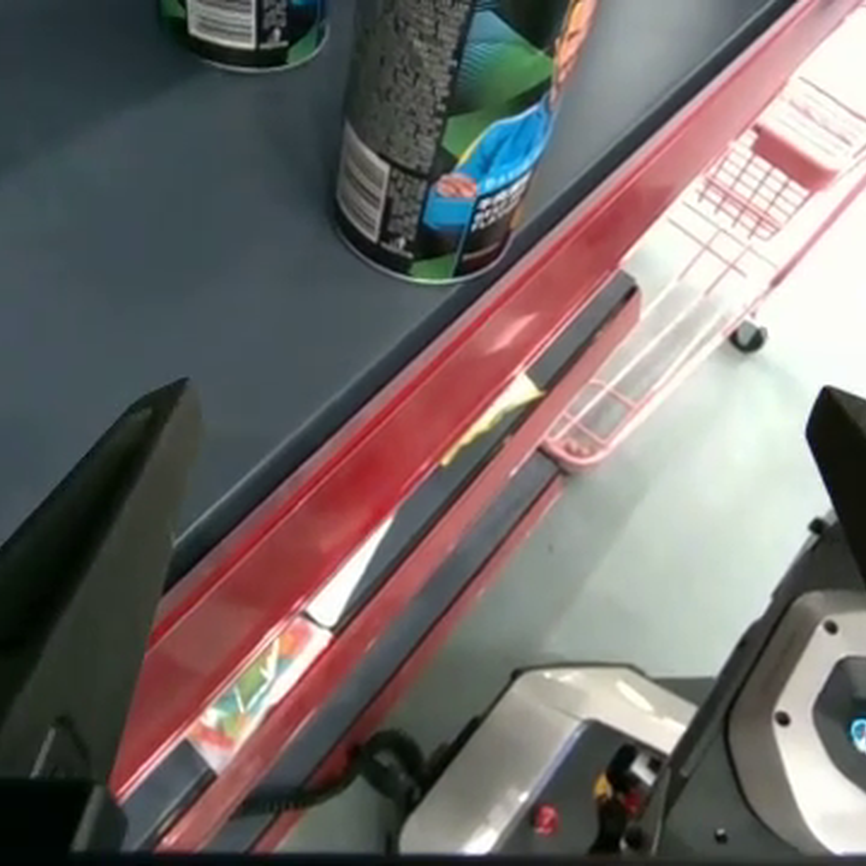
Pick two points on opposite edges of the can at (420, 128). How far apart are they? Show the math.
True size ~ 6.1 cm
Endpoints: (346, 118), (543, 146)
Size in the image = sqrt((543 - 346)**2 + (146 - 118)**2) = 199 px
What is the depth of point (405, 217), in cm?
25.0
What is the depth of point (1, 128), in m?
0.267
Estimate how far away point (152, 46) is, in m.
0.299
